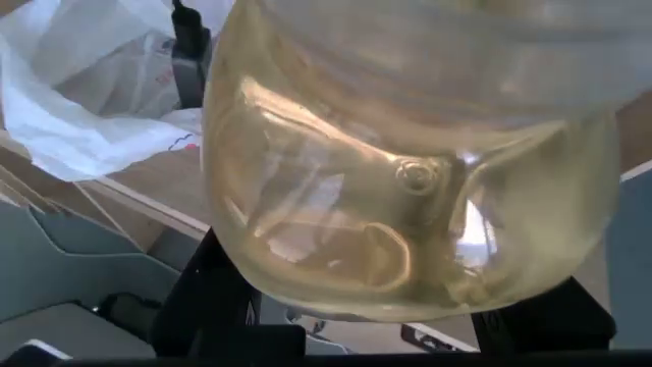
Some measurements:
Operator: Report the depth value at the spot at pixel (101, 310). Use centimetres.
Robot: The z-distance from the camera to the spot at pixel (101, 310) is 88.4cm.
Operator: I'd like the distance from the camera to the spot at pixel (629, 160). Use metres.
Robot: The spot at pixel (629, 160) sits 0.449m from the camera.
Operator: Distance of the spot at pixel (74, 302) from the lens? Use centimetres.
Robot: Along the camera's viewing axis, the spot at pixel (74, 302) is 88.2cm out.
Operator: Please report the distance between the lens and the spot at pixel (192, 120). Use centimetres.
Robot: The spot at pixel (192, 120) lies at roughly 38.4cm from the camera.
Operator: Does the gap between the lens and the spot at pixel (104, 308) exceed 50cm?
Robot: yes
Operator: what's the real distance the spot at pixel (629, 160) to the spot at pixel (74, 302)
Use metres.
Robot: The straight-line distance between the spot at pixel (629, 160) and the spot at pixel (74, 302) is 1.218m.
